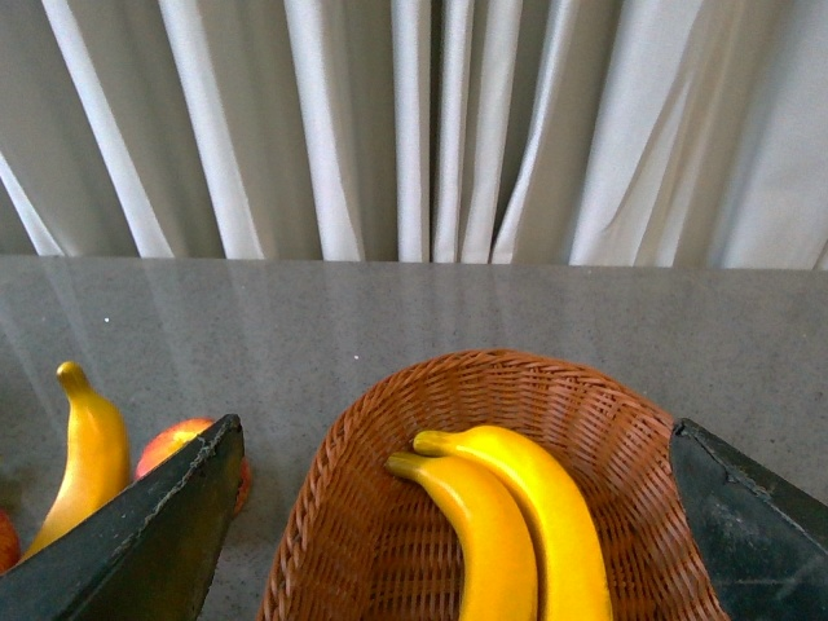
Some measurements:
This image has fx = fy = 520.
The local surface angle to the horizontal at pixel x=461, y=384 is 71 deg.
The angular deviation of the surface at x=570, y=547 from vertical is 88 deg.
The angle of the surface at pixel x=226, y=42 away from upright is 0 deg.
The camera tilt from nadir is 57 deg.
